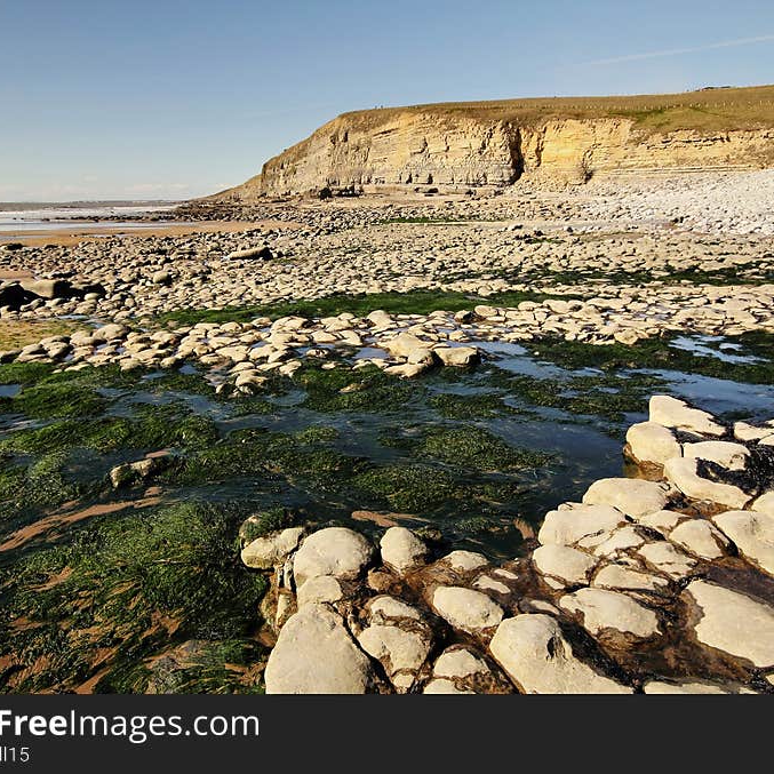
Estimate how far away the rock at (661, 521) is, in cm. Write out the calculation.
Opposite edges: (637, 522), (690, 518)
Physical size ≈ 38.0 cm
Size in pixels = √((690 − 637)² + (522 − 518)²) = 53 px
Focal length ≈ 490 px
Depth = focal length × physical size / size in pixels = 490 × 38.0 / 53 = 351.3 cm
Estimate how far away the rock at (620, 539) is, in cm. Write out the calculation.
Opposite edges: (592, 552), (646, 535)
Physical size ≈ 38.6 cm
Size in pixels = √((646 − 592)² + (552 − 535)²) = 57 px
Depth = focal length × physical size / size in pixels = 490 × 38.6 / 57 = 331.8 cm
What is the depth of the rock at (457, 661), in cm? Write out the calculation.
Opposite edges: (432, 672), (488, 666)
Physical size ≈ 28.6 cm
Size in pixels = √((488 − 432)² + (672 − 666)²) = 56 px
Depth = focal length × physical size / size in pixels = 490 × 28.6 / 56 = 250.2 cm
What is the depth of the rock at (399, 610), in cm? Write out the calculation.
Opposite edges: (368, 607), (420, 612)
Physical size ≈ 30.4 cm
Size in pixels = √((420 − 368)² + (612 − 607)²) = 52 px
Depth = focal length × physical size / size in pixels = 490 × 30.4 / 52 = 286.5 cm
